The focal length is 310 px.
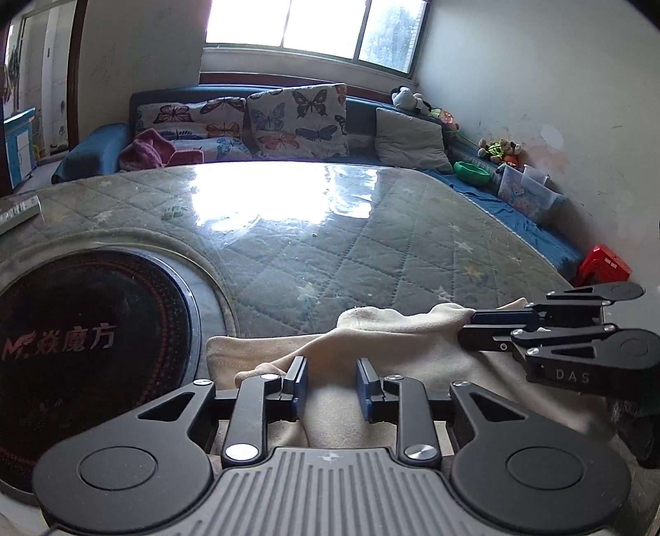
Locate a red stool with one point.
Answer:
[604,264]

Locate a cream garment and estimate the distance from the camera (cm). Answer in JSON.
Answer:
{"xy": [412, 346], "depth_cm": 18.8}

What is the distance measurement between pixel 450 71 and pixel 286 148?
191.6cm

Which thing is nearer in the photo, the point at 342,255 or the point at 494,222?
the point at 342,255

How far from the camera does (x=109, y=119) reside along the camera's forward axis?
49.03 inches

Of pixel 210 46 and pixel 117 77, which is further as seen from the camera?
pixel 210 46

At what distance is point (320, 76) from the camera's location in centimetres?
219.1

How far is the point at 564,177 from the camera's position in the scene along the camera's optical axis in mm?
1538

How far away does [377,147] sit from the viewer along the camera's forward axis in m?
1.940

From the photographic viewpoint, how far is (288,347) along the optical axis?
0.622 ft

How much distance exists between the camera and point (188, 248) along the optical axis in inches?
10.35

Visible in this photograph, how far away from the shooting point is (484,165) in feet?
6.293

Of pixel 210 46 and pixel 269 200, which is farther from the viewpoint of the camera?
pixel 210 46

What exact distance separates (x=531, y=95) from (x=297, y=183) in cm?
229.7

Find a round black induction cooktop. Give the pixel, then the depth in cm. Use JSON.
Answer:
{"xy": [86, 342], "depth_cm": 16.4}

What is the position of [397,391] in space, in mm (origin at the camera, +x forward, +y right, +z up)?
(101, 23, -35)

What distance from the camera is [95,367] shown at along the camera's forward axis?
0.154 metres

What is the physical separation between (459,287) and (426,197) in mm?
254

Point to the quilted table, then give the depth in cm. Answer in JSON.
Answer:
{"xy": [330, 255], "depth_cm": 29.6}

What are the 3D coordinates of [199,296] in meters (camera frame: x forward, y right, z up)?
(0.225, -0.103, -0.005)

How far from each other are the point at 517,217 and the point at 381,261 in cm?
173.4
